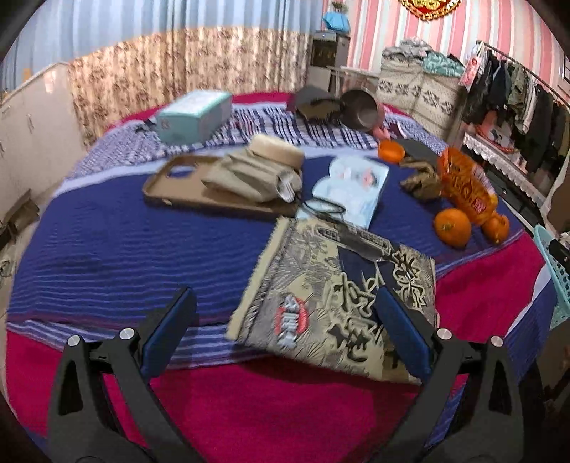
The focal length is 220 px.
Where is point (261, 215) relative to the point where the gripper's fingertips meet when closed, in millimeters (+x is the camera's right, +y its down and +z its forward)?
(-18, -44, 42)

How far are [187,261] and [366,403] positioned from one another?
0.14 metres

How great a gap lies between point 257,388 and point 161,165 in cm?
22.2

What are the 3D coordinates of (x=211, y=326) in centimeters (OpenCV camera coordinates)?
(-4.1, 5.6, 11.0)

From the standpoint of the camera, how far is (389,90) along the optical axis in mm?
1614

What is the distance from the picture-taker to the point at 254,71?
208.3cm

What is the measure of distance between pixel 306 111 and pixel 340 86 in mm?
2523

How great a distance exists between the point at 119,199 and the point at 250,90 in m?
2.62

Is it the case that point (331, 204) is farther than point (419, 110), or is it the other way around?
point (419, 110)

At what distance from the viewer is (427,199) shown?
0.693 ft

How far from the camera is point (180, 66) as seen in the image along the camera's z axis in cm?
153.2

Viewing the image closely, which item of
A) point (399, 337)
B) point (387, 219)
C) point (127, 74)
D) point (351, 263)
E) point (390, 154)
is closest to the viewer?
point (399, 337)

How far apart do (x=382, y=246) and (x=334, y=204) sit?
0.181 feet

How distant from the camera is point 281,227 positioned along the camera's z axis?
0.449 ft

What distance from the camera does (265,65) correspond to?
2096 mm

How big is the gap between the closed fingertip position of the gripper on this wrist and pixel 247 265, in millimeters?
28

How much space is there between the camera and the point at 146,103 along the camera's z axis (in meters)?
1.55

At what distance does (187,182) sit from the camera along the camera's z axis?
19.7cm

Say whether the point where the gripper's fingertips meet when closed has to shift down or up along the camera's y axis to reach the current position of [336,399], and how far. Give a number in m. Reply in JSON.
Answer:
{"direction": "down", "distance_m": 0.053}

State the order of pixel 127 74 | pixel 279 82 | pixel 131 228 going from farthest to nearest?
pixel 279 82, pixel 127 74, pixel 131 228

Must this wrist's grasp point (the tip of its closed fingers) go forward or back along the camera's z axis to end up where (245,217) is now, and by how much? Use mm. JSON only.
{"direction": "forward", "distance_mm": 41}

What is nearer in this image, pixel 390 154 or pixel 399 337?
pixel 399 337

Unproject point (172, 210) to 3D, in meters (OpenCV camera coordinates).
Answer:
(-0.095, -0.014, 0.169)

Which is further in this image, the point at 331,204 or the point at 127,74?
the point at 127,74

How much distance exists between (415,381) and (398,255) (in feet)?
0.26

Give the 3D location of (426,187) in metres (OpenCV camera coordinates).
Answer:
(0.149, -0.041, 0.194)

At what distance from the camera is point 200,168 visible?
21.5 cm
